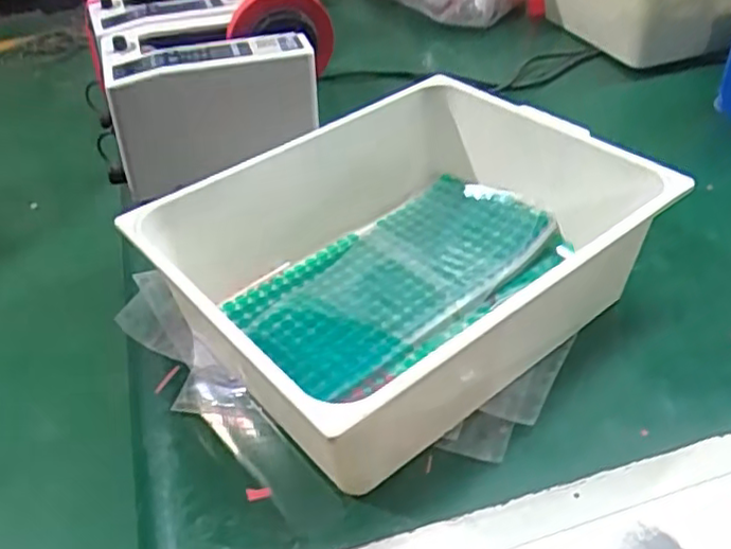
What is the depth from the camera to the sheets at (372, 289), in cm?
64.3
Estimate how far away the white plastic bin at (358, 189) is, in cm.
58.9
